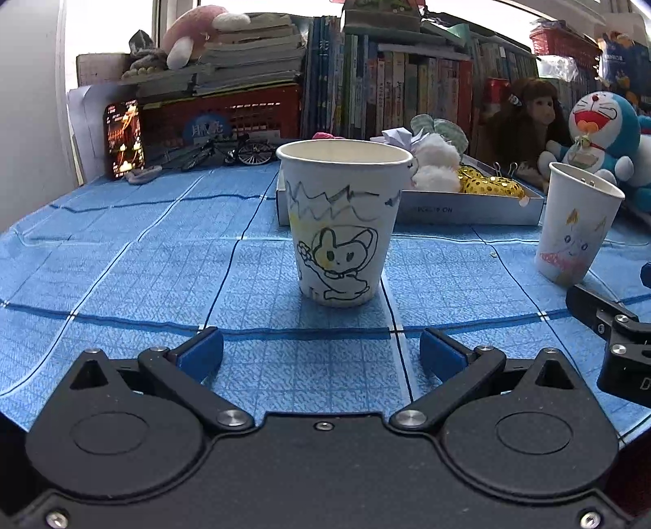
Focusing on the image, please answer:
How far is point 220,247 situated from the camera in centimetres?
23.9

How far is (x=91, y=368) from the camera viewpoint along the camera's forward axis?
0.229ft

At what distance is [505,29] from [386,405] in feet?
3.253

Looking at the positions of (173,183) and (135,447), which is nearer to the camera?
(135,447)

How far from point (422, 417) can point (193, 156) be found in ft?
1.810

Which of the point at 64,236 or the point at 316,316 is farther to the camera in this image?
the point at 64,236

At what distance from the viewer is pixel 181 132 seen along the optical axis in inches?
21.68

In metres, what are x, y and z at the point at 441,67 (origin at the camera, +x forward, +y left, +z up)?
(0.524, -0.252, 0.403)

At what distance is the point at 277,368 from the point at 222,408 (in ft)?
0.272

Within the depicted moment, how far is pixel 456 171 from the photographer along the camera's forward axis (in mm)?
315

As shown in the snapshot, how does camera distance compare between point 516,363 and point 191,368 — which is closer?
point 516,363

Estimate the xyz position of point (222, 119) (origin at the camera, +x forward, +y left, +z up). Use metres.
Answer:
(0.539, 0.201, 0.273)

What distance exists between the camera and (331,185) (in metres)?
0.143

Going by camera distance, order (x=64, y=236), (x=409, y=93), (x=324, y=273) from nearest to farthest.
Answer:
(x=324, y=273), (x=64, y=236), (x=409, y=93)

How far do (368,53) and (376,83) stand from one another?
67mm

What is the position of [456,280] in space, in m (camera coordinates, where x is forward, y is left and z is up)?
(0.207, -0.097, -0.018)

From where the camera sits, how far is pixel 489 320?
16.9 centimetres

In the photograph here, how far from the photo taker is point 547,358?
7.3cm

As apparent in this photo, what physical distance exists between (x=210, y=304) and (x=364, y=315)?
96 millimetres

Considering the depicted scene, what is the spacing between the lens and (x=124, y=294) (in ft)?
0.600

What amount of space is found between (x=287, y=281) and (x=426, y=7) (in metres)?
0.734

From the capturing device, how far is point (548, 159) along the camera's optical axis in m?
0.434

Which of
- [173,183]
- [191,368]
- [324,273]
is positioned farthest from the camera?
[173,183]
